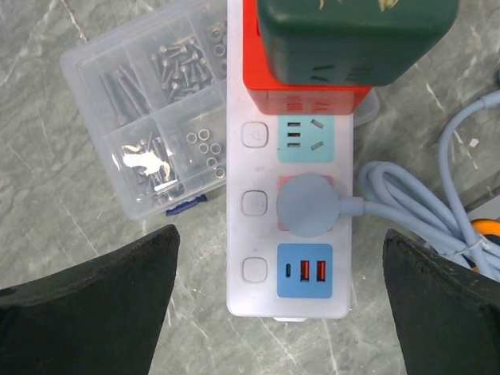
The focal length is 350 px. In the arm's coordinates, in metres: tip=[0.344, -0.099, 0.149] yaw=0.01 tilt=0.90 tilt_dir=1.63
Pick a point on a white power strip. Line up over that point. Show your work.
White power strip: pixel (279, 262)
Spot straight below the gripper: (288, 225)
Error right in the image ≈ -0.007 m
Error up in the image ≈ -0.024 m
Image right, in the arm's axes = (cos(yaw), sin(yaw)) = (cos(0.01), sin(0.01)) = (1.000, 0.010)
Image up, in the arm's axes = (-sin(yaw), cos(yaw)) = (-0.010, 1.000)
Move = error right × image right + error up × image up = -0.007 × (1.000, 0.010) + (-0.024) × (-0.010, 1.000) = (-0.007, -0.024) m
Goal = tip + move = (0.344, -0.099) + (-0.007, -0.024) = (0.337, -0.123) m
Distance to move = √((-0.007)² + (-0.024)²) = 0.025 m
Already lined up (within 0.02 m)? 0.025 ≥ 0.02, so no
